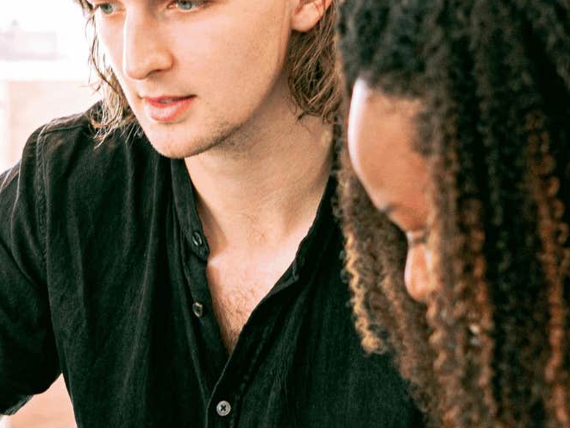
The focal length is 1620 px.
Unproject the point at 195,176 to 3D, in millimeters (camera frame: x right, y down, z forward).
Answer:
(-90, -37, 1623)

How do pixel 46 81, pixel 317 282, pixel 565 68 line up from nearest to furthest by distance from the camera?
pixel 565 68 < pixel 317 282 < pixel 46 81

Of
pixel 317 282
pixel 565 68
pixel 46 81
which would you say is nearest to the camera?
pixel 565 68

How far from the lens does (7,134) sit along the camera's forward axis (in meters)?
3.89

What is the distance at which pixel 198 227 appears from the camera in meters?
1.60

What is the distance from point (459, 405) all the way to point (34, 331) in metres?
0.84

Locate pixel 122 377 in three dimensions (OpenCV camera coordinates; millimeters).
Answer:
(-161, 161, 1591)

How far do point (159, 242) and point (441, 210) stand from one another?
783 mm

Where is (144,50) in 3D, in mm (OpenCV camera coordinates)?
(-130, -151, 1500)

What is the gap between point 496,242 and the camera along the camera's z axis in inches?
33.7

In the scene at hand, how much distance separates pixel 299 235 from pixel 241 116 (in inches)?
5.2

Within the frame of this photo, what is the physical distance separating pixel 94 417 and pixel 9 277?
0.61 ft

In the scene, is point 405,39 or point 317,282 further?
point 317,282

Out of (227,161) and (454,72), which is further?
(227,161)

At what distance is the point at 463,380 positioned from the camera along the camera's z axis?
90 cm

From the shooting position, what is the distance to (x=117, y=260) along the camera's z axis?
64.1 inches

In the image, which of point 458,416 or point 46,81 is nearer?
point 458,416

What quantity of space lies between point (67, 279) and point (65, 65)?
2.36m

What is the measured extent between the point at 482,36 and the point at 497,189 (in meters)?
0.08

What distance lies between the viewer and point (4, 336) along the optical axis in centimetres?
165

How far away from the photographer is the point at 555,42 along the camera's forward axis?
83cm

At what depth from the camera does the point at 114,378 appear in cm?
160

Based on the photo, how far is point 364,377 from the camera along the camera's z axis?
1.49 meters
